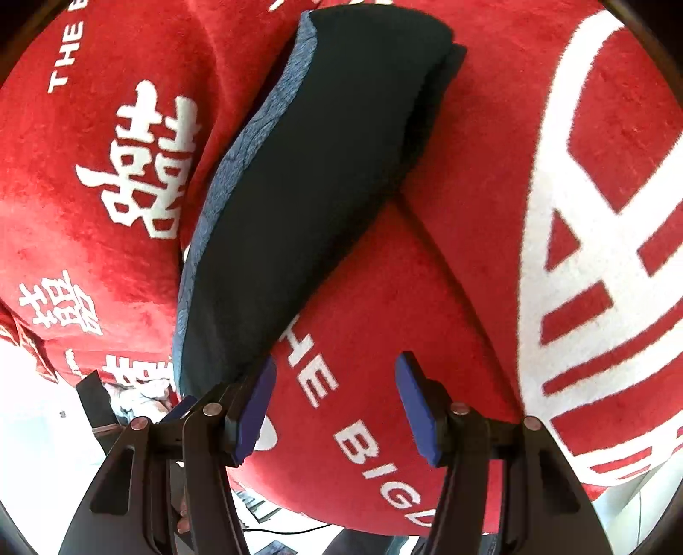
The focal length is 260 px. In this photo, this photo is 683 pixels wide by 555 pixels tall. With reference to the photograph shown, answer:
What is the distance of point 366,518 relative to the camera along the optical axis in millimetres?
167

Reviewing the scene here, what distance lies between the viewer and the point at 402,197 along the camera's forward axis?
13.6 cm

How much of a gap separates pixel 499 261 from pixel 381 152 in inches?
3.15

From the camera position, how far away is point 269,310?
0.663 feet

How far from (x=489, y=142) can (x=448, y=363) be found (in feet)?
0.352

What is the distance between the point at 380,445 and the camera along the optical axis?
147mm

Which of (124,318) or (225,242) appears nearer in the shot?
(225,242)

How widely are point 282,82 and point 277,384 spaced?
0.245 metres

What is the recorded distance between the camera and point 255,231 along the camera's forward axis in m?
0.203

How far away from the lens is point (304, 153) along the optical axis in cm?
16.2

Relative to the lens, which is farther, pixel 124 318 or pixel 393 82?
pixel 124 318

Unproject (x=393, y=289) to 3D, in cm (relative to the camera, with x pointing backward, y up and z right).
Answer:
(-13.9, 0.1, 3.1)

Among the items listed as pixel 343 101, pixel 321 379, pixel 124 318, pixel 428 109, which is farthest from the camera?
pixel 124 318

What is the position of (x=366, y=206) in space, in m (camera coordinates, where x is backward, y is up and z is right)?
(-0.141, 0.046, 0.017)

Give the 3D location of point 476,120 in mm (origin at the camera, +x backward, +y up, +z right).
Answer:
(-89, 76, 63)

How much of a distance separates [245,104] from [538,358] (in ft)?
0.975

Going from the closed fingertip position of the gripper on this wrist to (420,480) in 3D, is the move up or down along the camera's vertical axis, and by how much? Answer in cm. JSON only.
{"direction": "down", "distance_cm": 8.3}

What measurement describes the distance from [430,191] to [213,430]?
136mm

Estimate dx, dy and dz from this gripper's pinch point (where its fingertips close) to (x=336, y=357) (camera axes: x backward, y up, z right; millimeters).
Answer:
(-34, -5, -1)

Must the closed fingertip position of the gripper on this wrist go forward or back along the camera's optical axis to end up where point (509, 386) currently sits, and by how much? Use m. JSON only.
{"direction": "back", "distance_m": 0.022}

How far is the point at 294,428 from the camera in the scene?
0.665 feet

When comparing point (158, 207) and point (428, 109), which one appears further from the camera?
point (158, 207)

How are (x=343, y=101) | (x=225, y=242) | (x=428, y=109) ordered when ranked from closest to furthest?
(x=428, y=109), (x=343, y=101), (x=225, y=242)

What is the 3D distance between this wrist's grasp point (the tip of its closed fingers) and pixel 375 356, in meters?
0.027

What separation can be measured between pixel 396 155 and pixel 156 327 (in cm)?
55.1

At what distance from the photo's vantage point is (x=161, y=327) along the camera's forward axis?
47.2 cm

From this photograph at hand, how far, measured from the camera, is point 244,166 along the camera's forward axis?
19.3cm
